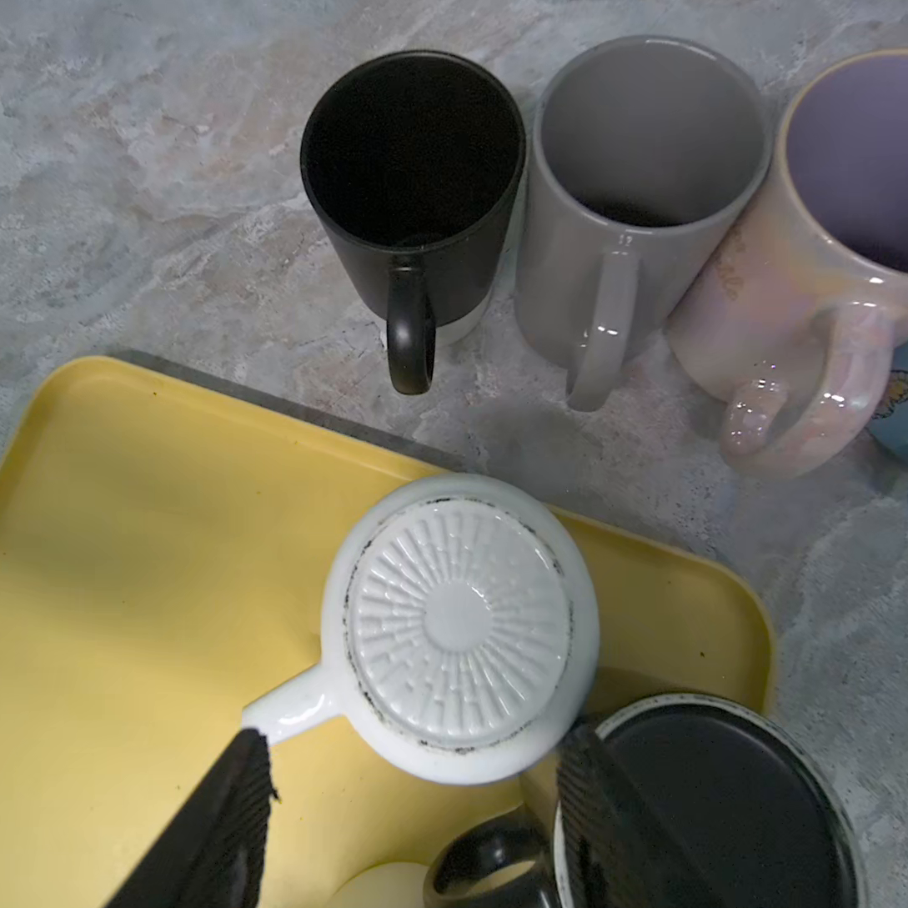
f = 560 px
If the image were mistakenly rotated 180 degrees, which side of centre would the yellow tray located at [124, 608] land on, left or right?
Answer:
right
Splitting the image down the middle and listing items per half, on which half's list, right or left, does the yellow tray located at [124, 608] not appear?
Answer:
right
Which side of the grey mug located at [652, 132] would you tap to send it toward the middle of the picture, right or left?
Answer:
right
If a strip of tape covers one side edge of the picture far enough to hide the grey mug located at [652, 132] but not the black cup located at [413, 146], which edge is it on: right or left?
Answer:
right
